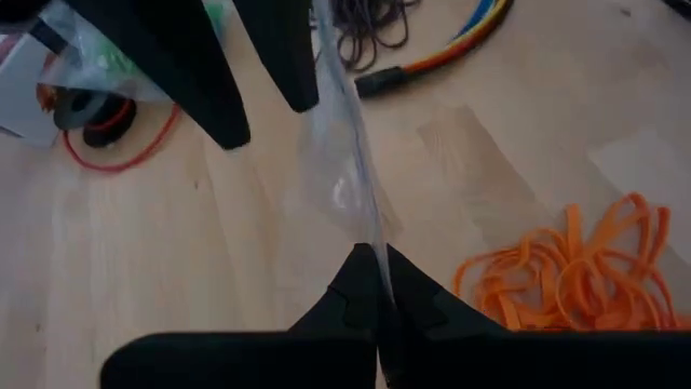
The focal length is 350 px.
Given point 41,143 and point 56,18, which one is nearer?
point 56,18

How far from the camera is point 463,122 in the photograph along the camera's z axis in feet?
0.852

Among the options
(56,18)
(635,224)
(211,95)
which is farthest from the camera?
(56,18)

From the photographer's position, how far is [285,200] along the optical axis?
0.275m

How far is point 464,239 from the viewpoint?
22.6 cm

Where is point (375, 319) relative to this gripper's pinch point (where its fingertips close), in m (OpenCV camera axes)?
(-0.005, 0.003, -0.046)

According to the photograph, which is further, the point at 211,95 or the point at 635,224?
the point at 635,224

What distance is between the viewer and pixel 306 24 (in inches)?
3.50

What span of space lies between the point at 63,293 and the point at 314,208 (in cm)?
23.6

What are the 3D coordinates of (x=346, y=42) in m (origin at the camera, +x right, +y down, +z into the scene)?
(-0.002, -0.144, 0.324)

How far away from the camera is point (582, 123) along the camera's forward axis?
9.27 inches

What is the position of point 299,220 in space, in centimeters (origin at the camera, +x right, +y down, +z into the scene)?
(-3.6, 1.8, 26.4)

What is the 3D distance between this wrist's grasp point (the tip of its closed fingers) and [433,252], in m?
0.128

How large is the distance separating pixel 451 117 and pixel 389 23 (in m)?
0.121

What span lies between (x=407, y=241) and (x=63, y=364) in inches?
11.16

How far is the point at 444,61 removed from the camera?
10.89 inches

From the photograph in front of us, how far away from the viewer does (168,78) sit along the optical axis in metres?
0.088

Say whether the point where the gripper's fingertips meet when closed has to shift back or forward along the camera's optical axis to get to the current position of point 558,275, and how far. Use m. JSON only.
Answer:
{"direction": "forward", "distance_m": 0.087}

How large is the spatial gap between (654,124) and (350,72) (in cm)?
22.3

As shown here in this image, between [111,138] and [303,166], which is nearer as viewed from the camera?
[303,166]

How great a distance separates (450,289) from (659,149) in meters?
0.157

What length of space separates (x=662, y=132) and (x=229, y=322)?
0.313m

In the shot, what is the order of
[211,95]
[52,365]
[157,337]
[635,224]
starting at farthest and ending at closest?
[52,365] → [635,224] → [211,95] → [157,337]

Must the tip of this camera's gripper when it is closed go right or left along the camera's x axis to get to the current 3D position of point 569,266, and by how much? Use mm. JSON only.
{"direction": "right", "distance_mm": 108}

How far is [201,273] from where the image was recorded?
0.884 ft

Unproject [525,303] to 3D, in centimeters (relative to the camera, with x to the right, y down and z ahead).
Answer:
(10.1, 6.0, 19.7)

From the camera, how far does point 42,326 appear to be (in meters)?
0.290
